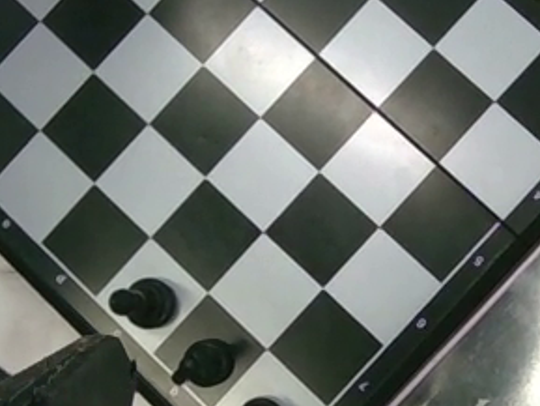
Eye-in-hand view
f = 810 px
shallower of the surface at (51, 365) and the surface at (107, 225): The surface at (51, 365).
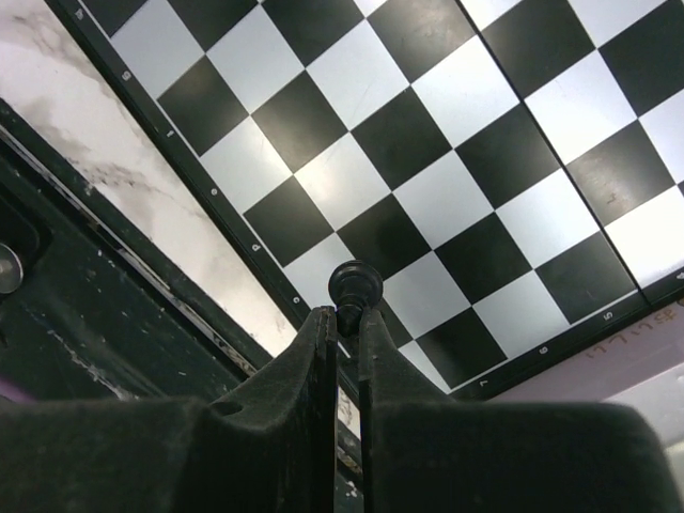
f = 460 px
shallower of the surface at (579, 314) and the surface at (248, 322): The surface at (579, 314).
